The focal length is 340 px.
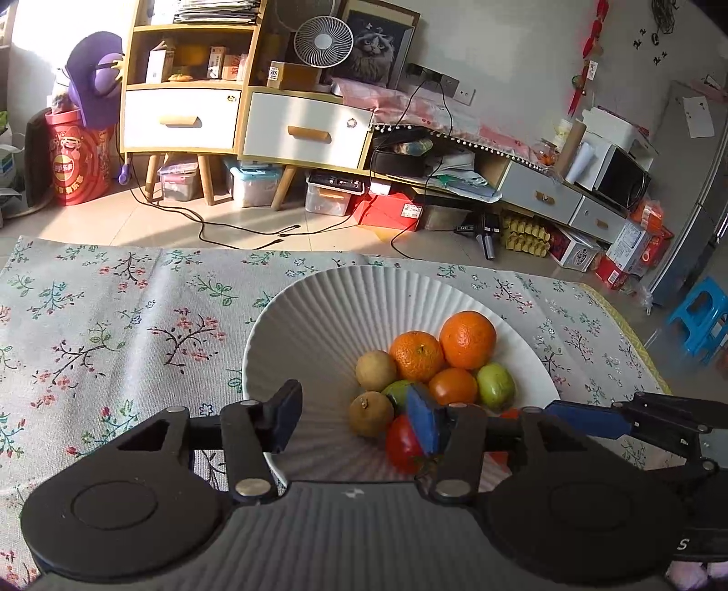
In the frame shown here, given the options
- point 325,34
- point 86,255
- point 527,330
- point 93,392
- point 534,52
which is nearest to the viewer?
point 93,392

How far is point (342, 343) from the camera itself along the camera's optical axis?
8.43 inches

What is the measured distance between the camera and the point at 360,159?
0.94 meters

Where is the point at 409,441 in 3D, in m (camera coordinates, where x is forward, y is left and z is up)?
(0.149, -0.026, -0.061)

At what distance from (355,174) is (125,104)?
2.449 feet

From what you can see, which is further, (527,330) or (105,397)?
(527,330)

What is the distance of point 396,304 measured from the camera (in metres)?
0.25

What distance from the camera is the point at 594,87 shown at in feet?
3.35

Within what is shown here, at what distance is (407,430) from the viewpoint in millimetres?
153

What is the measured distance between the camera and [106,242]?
71.6cm

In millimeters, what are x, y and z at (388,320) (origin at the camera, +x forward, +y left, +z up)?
(238, -24, -7)

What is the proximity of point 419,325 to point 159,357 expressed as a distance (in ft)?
0.59

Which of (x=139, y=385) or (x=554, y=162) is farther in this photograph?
(x=554, y=162)

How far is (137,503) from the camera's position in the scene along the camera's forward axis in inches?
1.88

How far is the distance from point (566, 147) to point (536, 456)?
1.47 meters

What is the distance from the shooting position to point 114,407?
0.501 feet

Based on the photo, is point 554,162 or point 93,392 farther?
point 554,162

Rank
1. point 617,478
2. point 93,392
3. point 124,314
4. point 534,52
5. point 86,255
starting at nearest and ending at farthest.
point 617,478
point 93,392
point 124,314
point 86,255
point 534,52

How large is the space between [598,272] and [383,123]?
55.16 inches

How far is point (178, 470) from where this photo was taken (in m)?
0.06

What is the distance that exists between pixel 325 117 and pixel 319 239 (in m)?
0.36

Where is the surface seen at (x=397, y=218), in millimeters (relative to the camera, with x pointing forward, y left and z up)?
(1105, -146, 310)

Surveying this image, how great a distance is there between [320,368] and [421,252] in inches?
36.31
